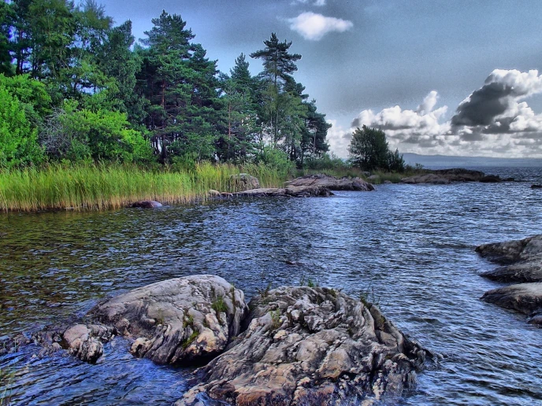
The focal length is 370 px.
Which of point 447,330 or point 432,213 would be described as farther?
point 432,213

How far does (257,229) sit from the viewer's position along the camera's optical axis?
13.4 meters

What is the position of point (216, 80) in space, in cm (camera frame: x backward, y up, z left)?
(-4376, 1445, 648)

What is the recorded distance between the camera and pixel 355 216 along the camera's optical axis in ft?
56.0

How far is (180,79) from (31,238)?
32535mm

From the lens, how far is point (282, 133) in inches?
1960

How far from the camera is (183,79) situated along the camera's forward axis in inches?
1587

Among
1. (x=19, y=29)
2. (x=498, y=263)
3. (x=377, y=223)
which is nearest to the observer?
(x=498, y=263)

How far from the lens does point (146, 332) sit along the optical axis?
4675mm

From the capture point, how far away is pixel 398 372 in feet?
12.7

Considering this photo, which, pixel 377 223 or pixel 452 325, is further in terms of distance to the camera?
pixel 377 223

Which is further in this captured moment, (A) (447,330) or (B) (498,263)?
(B) (498,263)

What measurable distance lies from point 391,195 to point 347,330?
1007 inches

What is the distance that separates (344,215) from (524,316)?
39.1ft

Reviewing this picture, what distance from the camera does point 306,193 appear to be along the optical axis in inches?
1104

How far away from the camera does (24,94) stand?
2366cm

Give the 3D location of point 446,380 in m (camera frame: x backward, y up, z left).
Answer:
(-4.00, -1.86, -1.84)

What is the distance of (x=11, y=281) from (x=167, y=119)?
1332 inches

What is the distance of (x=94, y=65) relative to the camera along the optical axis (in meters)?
30.0

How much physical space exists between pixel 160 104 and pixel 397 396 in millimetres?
40895

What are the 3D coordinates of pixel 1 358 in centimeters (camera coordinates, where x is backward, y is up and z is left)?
(-410, -176, 306)

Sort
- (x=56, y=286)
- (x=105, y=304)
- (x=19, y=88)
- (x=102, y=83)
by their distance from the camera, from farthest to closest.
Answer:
(x=102, y=83), (x=19, y=88), (x=56, y=286), (x=105, y=304)

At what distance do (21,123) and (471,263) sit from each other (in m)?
23.0
